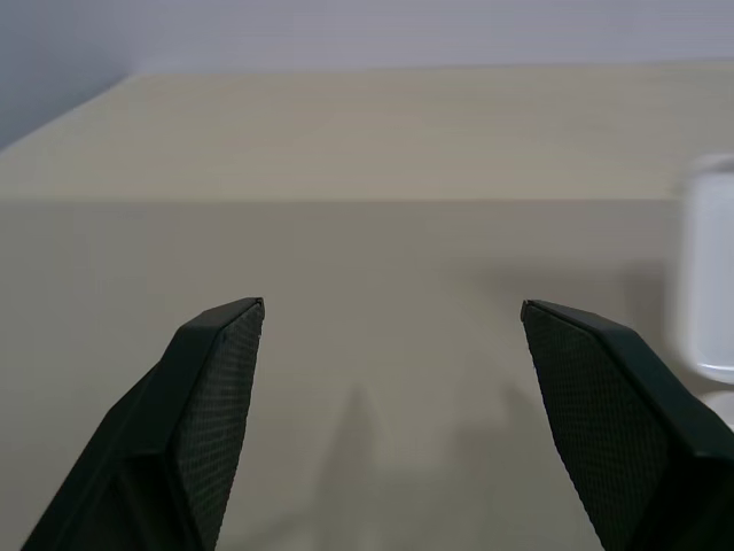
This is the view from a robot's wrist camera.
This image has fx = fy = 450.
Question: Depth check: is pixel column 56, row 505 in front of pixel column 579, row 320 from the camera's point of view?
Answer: yes

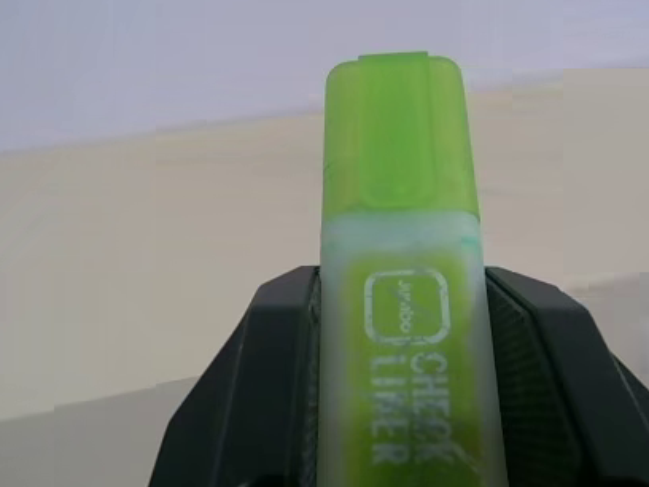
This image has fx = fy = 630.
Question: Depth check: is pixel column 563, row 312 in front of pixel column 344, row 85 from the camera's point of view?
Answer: yes

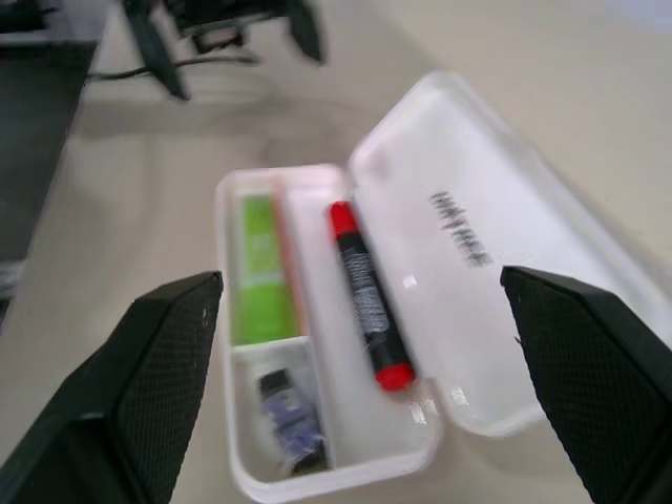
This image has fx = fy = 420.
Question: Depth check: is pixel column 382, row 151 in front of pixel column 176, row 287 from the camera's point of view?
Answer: no

